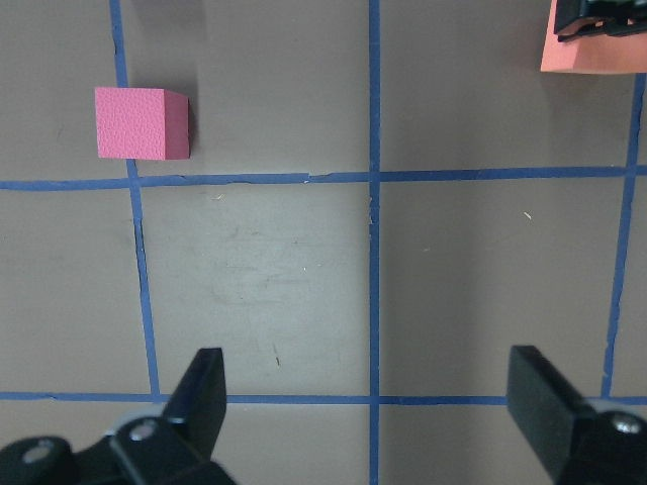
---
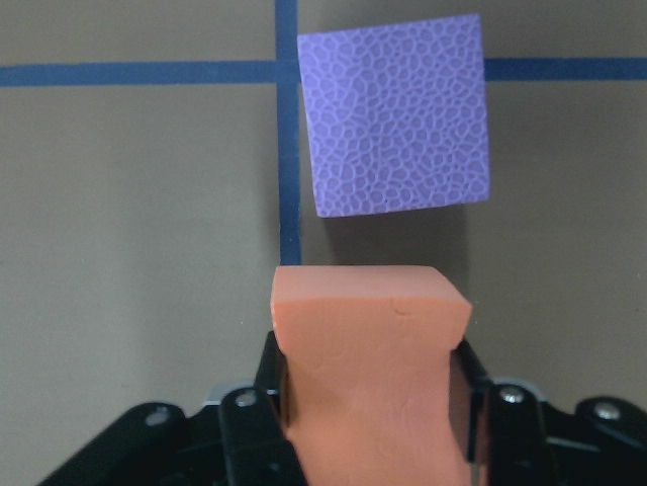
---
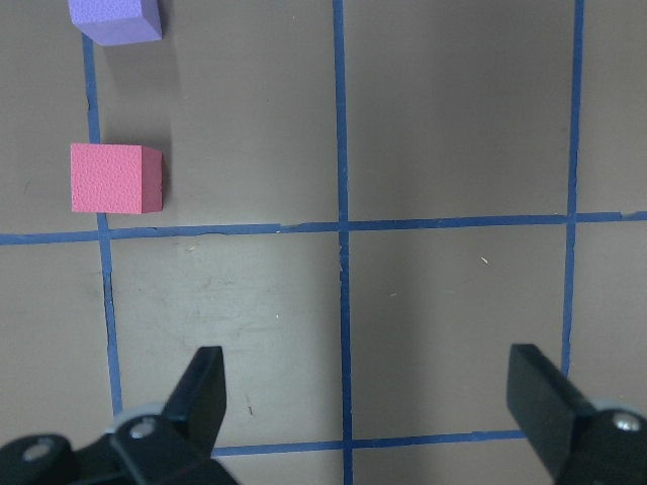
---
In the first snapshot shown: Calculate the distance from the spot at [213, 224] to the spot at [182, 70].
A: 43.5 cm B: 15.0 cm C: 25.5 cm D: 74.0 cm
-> B
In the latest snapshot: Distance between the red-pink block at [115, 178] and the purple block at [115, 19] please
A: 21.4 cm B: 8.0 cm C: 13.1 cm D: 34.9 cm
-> C
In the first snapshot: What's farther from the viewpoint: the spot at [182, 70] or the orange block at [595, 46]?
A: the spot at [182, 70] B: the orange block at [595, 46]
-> A
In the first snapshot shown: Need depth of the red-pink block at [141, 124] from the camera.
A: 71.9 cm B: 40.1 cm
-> B
